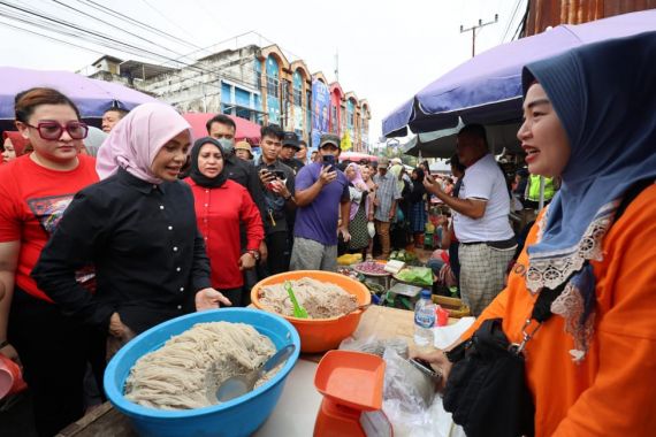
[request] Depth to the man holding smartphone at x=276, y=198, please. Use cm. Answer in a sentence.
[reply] From the lens, the man holding smartphone at x=276, y=198 is about 268.3 cm away.
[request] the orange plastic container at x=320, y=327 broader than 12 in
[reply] Yes.
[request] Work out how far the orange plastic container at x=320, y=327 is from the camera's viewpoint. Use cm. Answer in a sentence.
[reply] From the lens, the orange plastic container at x=320, y=327 is about 122.8 cm away.
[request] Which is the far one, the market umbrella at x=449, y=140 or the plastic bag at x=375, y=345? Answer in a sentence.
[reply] Of the market umbrella at x=449, y=140 and the plastic bag at x=375, y=345, the more distant from the viewpoint is the market umbrella.
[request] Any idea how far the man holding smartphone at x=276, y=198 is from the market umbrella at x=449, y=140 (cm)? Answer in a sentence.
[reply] The Euclidean distance from the man holding smartphone at x=276, y=198 to the market umbrella at x=449, y=140 measures 296.7 cm.
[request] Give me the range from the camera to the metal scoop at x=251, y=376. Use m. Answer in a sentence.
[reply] The metal scoop at x=251, y=376 sits 1.040 m from the camera.
